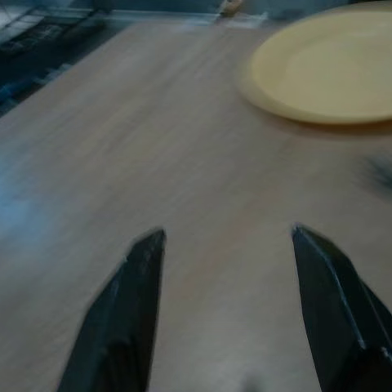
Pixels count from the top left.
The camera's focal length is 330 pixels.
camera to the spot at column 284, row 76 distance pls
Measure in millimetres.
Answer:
About 336 millimetres
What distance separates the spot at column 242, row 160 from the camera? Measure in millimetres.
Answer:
About 288 millimetres
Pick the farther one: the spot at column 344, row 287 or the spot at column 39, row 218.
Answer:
The spot at column 39, row 218
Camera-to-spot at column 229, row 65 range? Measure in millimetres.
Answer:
About 403 millimetres
